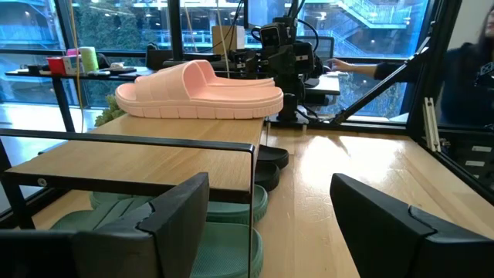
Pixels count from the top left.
Hey, is the black rubber slide sandal @ (266, 177) within 20 inches of your fingertips right now? Answer yes or no.
=> Yes.
